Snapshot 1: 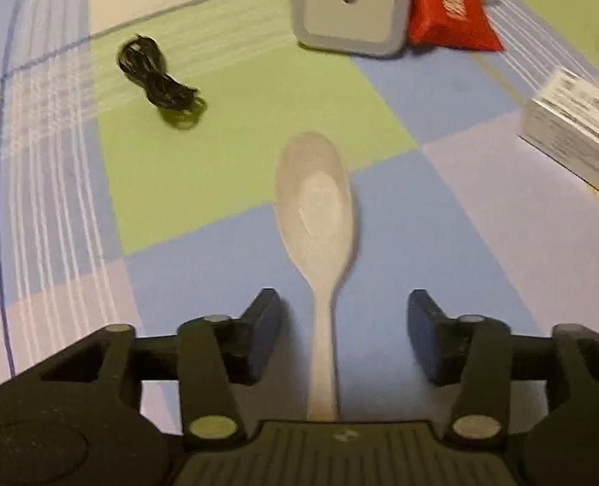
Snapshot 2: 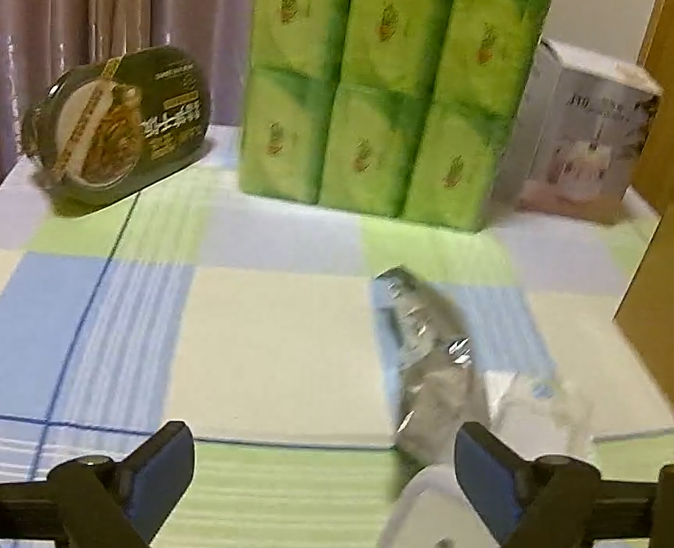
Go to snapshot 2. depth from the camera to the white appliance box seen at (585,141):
594 mm
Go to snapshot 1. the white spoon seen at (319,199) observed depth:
185 mm
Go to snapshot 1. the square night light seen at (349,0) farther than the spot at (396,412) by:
53 mm
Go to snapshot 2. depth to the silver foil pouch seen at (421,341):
363 mm
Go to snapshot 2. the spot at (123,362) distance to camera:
373 mm
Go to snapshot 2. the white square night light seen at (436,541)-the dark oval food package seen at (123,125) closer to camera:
The white square night light
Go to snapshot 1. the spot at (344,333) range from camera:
176 mm
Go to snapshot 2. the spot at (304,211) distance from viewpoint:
569 mm
